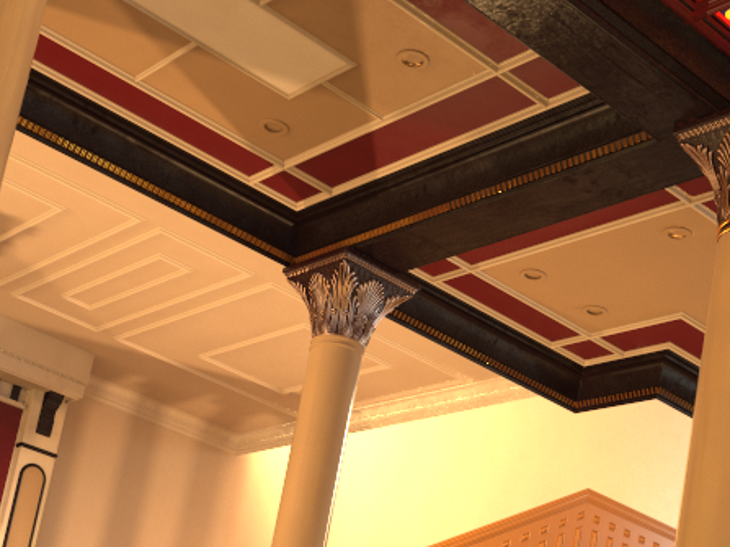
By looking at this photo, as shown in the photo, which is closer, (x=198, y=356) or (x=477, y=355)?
(x=477, y=355)

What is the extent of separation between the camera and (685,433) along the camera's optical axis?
65.9 feet

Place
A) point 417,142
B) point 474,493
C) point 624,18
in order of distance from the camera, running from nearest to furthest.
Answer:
point 624,18 < point 417,142 < point 474,493

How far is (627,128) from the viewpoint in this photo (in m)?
7.77

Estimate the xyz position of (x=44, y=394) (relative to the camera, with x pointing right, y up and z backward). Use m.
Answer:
(-2.98, -1.10, -13.23)

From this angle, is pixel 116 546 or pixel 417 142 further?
pixel 116 546

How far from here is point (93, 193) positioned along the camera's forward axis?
10231 millimetres

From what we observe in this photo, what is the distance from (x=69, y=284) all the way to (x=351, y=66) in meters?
4.67

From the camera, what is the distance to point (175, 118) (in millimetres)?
8857

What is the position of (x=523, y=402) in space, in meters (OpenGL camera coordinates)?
(2.00, -1.61, -18.04)

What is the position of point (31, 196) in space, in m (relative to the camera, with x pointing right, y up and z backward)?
(-2.39, 0.53, -10.39)

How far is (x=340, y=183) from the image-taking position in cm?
926

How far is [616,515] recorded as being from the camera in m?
18.8

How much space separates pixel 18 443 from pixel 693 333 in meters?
6.18

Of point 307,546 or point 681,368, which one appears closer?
point 307,546

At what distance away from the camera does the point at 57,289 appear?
1202cm

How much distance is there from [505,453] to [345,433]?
8.71m

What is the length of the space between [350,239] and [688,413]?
3.36 meters

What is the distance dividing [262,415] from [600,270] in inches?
210

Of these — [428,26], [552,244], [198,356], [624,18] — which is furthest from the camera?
[198,356]

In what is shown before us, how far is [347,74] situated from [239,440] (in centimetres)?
749

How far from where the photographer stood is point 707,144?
733cm

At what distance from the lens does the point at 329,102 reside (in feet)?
27.6
